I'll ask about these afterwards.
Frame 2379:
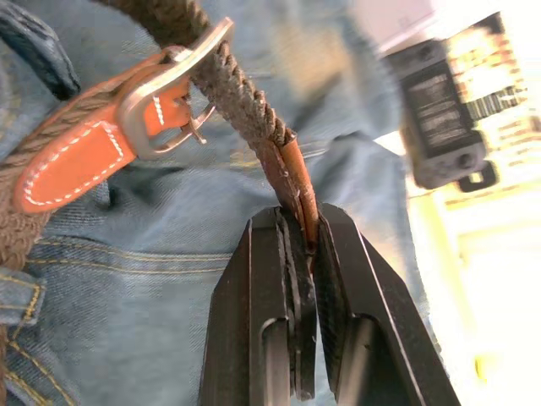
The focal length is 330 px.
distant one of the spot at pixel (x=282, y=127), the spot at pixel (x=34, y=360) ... spot at pixel (x=34, y=360)
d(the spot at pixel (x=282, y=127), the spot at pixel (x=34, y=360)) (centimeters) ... 11
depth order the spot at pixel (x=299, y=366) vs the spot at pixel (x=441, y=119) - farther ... spot at pixel (x=441, y=119)
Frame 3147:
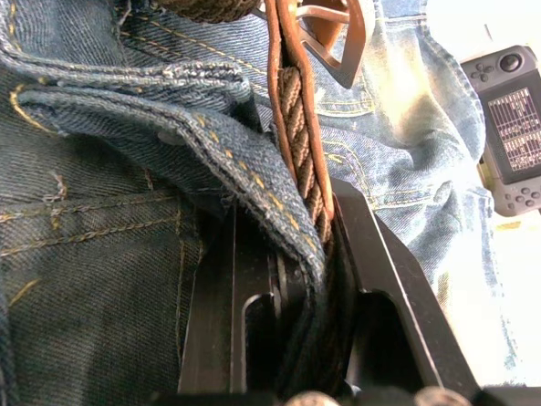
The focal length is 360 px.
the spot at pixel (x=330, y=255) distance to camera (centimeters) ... 7
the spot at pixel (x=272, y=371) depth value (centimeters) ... 6
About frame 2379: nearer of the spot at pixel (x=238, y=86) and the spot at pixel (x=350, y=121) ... spot at pixel (x=238, y=86)
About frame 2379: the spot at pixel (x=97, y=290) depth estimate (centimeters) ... 13
